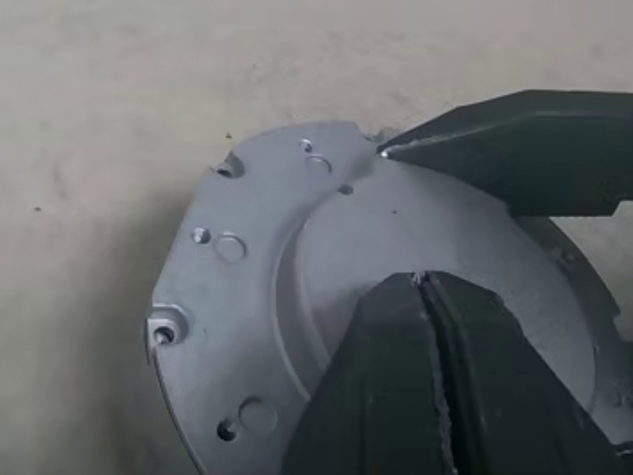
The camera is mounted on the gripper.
* **proximity winner pixel <433, 413> vs pixel <476, 233>:** pixel <433, 413>
* **proximity winner pixel <108, 422> vs pixel <9, 92>:** pixel <108, 422>
* **proximity winner pixel <388, 391> vs pixel <250, 149>:** pixel <388, 391>
* **pixel <576, 285> distance from lens:** 5.3 inches
* **distance between pixel <108, 422> and pixel <9, 92>:** 3.6 inches
